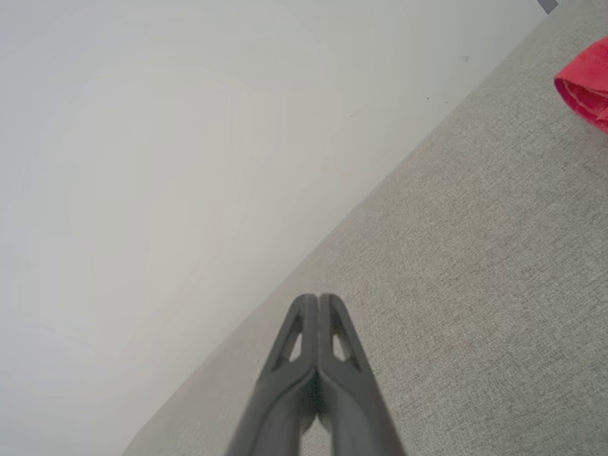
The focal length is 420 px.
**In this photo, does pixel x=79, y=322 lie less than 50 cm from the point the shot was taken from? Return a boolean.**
False

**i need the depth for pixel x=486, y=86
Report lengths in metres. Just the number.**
0.366

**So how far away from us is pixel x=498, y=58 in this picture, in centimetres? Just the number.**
54.5

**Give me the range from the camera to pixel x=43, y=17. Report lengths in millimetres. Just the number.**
512

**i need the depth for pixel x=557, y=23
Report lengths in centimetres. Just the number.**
33.5

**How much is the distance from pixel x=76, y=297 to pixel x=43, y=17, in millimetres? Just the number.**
441

